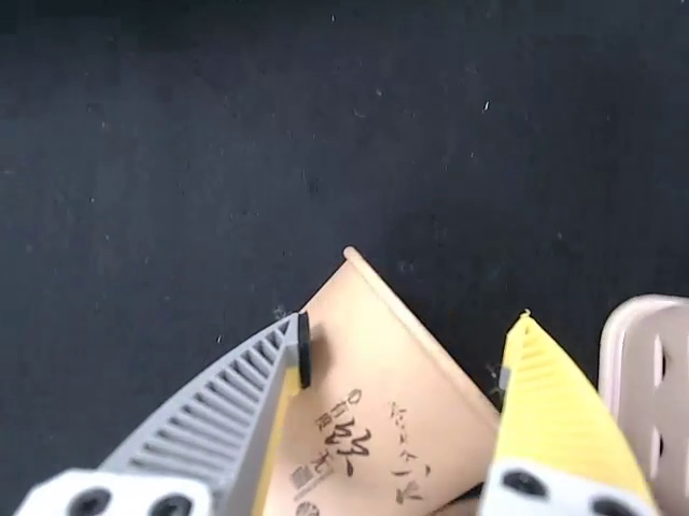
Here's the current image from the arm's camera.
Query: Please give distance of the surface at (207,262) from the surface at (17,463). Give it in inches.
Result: 3.8 inches
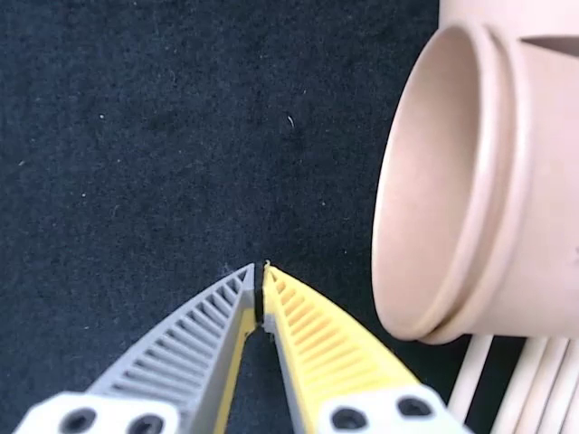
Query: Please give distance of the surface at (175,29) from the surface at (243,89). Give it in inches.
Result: 1.3 inches
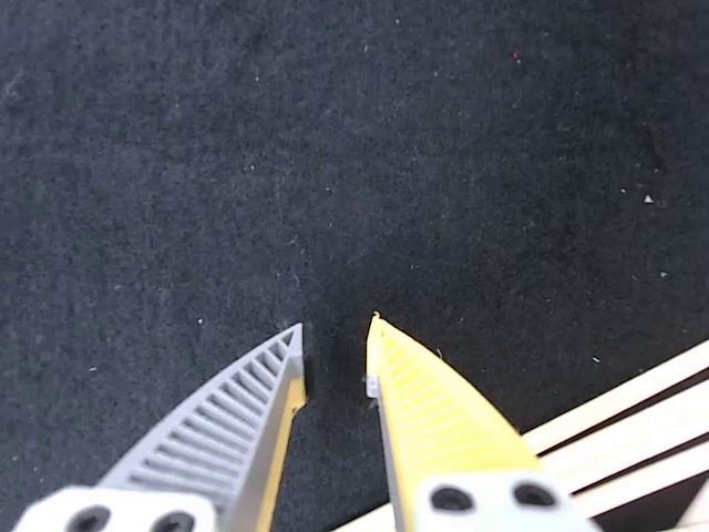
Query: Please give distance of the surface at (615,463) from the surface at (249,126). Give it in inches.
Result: 5.2 inches
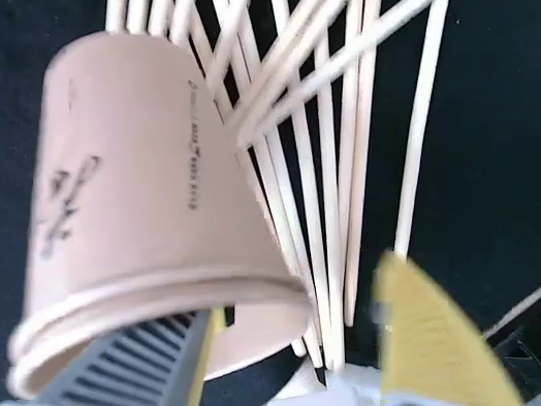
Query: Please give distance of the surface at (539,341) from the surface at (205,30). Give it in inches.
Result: 7.9 inches
